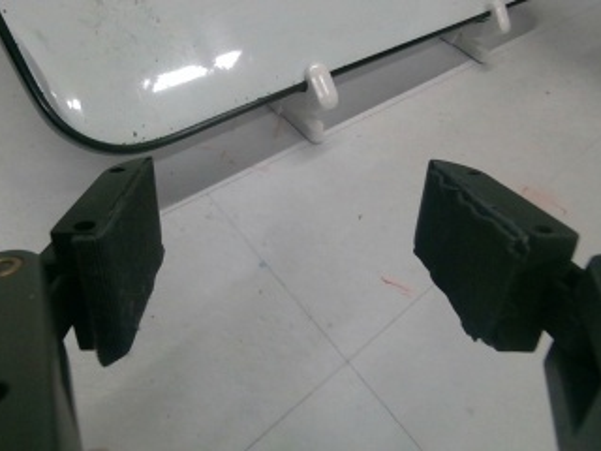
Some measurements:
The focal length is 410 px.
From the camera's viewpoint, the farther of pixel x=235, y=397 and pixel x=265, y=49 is pixel x=265, y=49.
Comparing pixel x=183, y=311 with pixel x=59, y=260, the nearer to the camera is pixel x=59, y=260.
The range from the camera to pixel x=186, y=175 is 18.7 cm.
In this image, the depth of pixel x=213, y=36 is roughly 16.6 cm.
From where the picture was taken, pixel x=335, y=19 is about 20.6 cm away.
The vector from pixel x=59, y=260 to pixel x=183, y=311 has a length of 7.8 cm.
